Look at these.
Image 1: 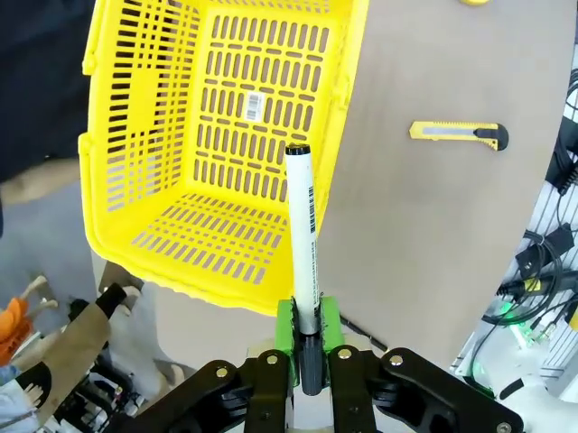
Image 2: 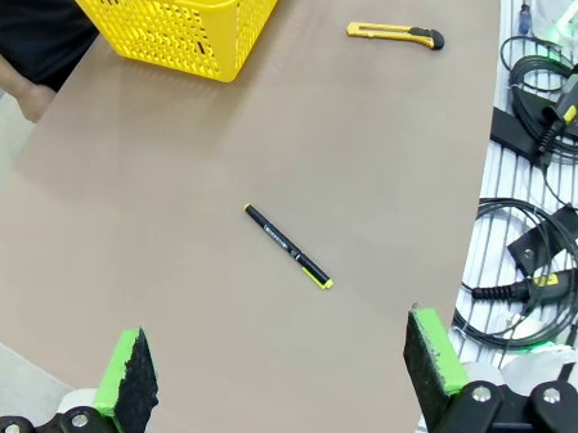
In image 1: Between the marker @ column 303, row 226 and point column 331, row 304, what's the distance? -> Around 1.6 inches.
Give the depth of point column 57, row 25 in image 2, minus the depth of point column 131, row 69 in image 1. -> 16.8 inches.
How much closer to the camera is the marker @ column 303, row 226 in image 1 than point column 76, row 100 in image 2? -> 18.7 inches.
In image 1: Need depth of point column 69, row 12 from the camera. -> Around 13.7 inches.
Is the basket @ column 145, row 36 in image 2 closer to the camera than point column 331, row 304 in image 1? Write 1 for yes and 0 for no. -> 0
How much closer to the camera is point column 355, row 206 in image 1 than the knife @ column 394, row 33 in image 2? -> 6.9 inches.
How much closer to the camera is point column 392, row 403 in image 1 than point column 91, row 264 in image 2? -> 16.6 inches.
